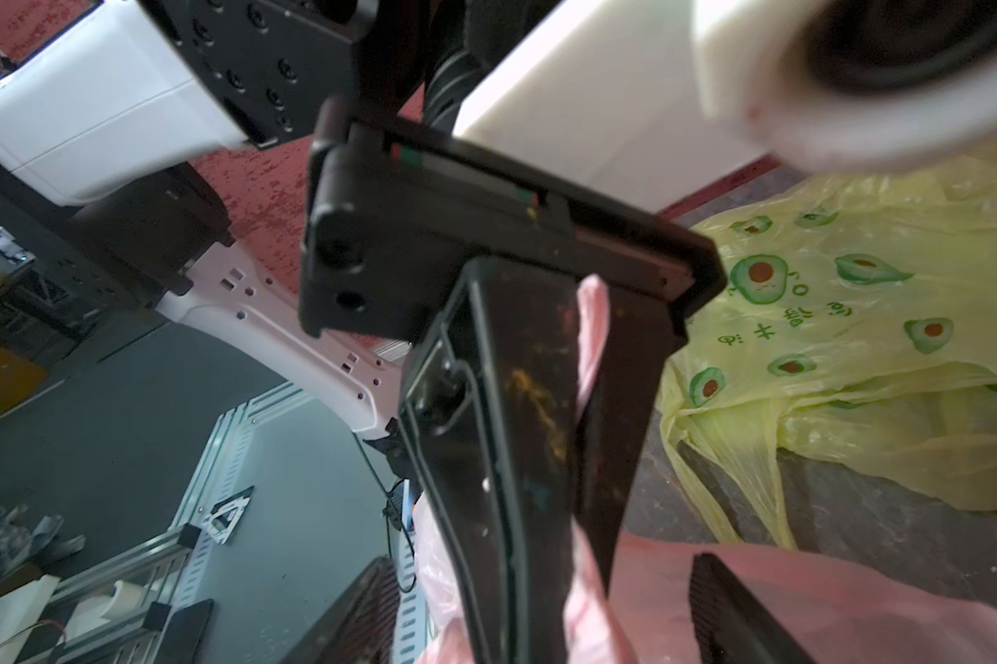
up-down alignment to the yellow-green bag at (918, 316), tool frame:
5.6 centimeters down.
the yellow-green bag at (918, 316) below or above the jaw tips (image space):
Above.
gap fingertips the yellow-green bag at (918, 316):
43.8 centimeters.
